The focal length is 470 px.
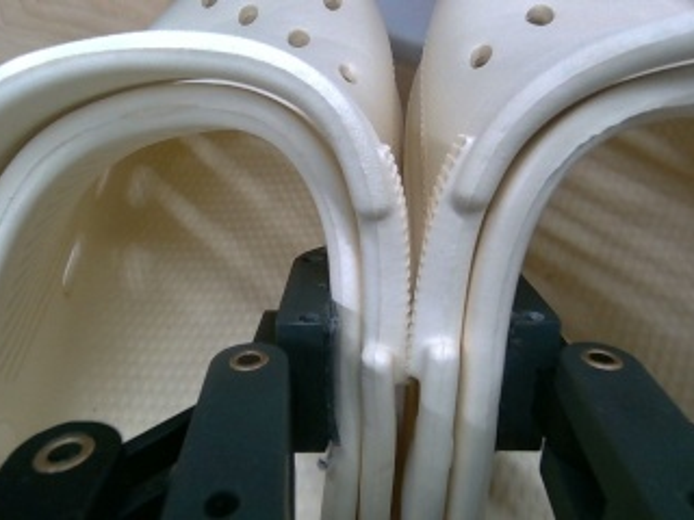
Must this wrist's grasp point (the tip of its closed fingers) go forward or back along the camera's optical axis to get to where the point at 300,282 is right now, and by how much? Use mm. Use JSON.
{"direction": "back", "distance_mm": 21}

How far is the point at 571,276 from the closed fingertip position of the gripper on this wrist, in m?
0.092

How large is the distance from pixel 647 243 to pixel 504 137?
0.432ft

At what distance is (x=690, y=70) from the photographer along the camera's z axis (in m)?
0.068

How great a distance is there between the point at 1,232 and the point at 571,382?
0.357ft

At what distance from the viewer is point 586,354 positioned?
72 millimetres

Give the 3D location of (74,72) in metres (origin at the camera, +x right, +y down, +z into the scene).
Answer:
(-0.045, -0.031, 0.078)

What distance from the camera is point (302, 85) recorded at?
0.075 metres

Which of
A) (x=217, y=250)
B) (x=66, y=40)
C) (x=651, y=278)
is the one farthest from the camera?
(x=66, y=40)

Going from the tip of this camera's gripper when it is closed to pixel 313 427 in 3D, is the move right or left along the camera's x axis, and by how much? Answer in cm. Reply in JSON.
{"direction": "left", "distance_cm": 1.7}

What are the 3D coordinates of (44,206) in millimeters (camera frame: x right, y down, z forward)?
(-64, -11, 100)

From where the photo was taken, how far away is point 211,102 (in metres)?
0.080

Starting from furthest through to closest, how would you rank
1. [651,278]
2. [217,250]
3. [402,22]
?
[402,22] → [217,250] → [651,278]

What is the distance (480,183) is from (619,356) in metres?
0.035

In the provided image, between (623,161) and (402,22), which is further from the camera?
(402,22)

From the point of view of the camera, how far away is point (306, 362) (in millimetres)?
77

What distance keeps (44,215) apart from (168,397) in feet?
0.265

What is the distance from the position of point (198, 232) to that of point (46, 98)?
4.39 inches

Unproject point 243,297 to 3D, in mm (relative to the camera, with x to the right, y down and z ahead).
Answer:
(-39, 14, 179)

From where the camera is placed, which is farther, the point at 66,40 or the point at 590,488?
the point at 66,40

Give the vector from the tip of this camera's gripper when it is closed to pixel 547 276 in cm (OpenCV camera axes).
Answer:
(6.3, 0.0, 6.0)

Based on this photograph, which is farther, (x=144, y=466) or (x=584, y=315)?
(x=584, y=315)

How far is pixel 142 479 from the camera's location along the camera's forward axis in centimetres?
6.3

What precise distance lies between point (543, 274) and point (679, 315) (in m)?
0.045

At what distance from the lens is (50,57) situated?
7.7 centimetres

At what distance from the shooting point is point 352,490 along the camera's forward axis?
0.274 feet

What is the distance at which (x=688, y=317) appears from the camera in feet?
0.502
